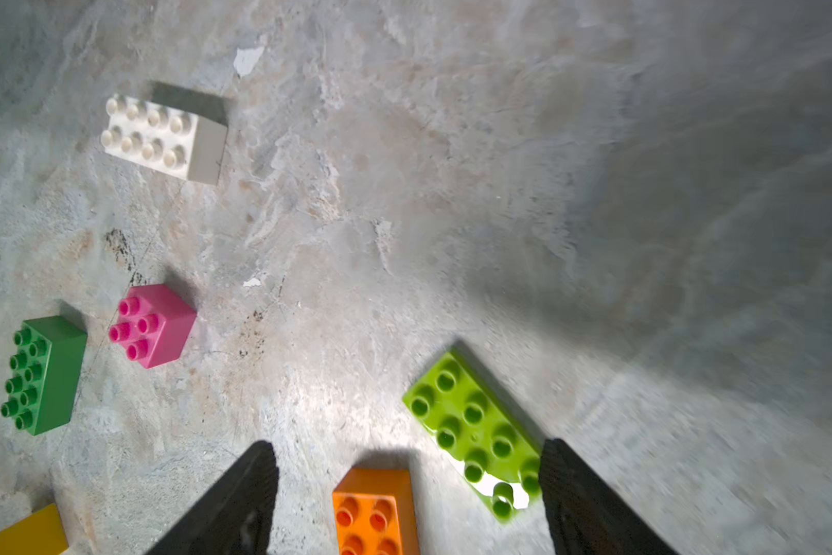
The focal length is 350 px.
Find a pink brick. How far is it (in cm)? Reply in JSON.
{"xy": [155, 324], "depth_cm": 19.3}
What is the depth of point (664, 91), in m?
0.143
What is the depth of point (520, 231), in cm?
15.9
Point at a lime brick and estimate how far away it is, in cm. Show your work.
Pixel: (457, 408)
Edges: (452, 458), (508, 413)
Apparent size = sqrt((508 - 452)**2 + (458 - 413)**2) = 72 px
Physical size ~ 3.2 cm
Distance = focal length * physical size / apparent size = 350 * 3.2 / 72 = 15.6 cm
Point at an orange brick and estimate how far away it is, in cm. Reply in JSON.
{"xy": [371, 496], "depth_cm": 16.0}
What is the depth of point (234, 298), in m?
0.204
